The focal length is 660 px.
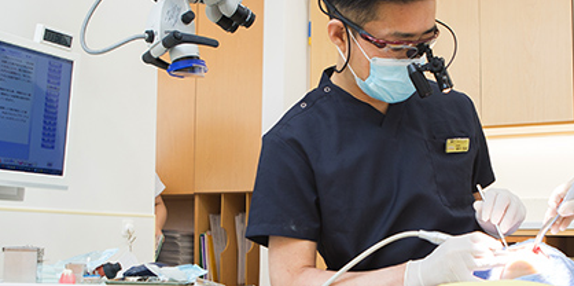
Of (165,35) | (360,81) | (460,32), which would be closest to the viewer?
(360,81)

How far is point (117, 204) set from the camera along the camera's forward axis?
2249mm

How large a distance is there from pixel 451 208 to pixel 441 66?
1.01 ft

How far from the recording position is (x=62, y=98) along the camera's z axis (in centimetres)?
158

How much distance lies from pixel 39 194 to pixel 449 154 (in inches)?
46.7

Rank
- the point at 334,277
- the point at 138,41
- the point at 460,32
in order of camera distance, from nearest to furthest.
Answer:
1. the point at 334,277
2. the point at 138,41
3. the point at 460,32

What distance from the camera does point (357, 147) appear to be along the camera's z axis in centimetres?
138

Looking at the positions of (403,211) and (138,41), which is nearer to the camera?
(403,211)

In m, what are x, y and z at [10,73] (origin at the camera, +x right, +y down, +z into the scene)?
(-0.59, -0.15, 1.47)

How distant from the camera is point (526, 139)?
10.7ft

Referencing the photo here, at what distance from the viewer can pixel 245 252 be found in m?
3.63

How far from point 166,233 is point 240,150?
73 centimetres

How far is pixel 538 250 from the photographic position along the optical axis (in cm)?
122

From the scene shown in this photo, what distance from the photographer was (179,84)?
3.83 metres

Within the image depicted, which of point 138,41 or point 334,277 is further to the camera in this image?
point 138,41

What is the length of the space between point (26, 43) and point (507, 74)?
2.26m

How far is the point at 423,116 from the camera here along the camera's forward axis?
1486 mm

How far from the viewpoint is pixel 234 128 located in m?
3.61

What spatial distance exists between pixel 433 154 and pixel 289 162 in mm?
330

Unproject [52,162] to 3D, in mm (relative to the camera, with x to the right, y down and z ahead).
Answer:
(-540, 48, 1565)

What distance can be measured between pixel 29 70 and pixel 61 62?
9 cm

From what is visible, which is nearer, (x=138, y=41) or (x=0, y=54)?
(x=0, y=54)

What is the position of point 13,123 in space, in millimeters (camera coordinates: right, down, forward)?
(-595, -42, 1485)
